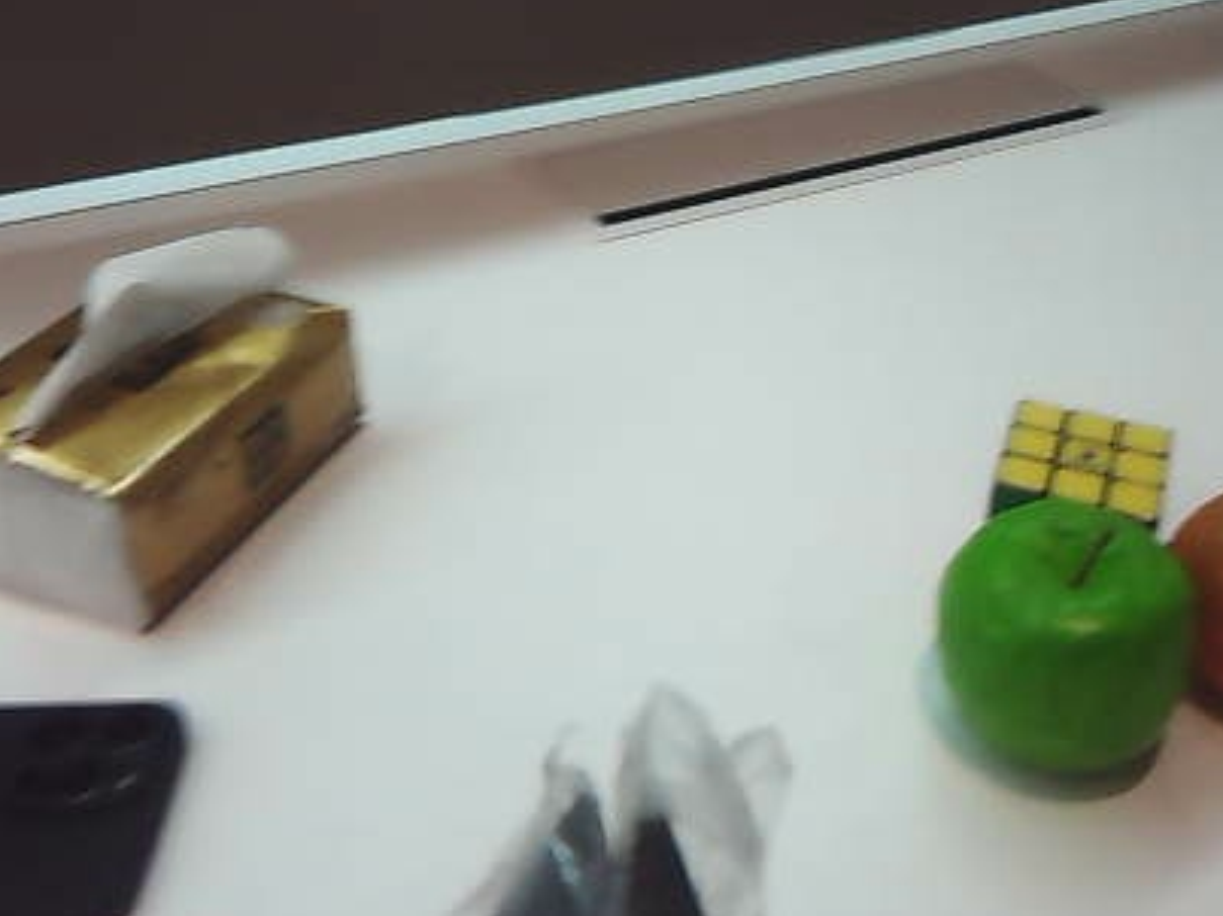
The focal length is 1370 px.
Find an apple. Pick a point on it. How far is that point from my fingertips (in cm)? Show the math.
Where the fingertips would meet: at (610, 859), depth: about 9.5 cm
Apple: at (1066, 605), depth: about 41.1 cm
Ahead = object depth - fingertip depth = 41.1 - 9.5 = 31.6 cm
Right of the fingertips: about 10.5 cm
Down from the fingertips: about 5.1 cm
Straight-line distance = sqrt(ahead^2 + right^2 + down^2) = sqrt(31.6^2 + 10.5^2 + 5.1^2) = 33.7 cm
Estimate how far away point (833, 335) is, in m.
0.67
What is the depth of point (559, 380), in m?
0.62
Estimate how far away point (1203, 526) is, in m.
0.46
